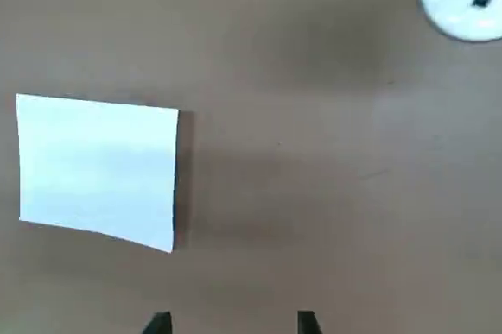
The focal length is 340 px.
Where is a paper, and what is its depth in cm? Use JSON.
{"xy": [97, 160], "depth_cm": 51.5}
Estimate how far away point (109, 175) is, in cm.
51.5
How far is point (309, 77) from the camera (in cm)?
41.2
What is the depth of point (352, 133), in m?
0.412
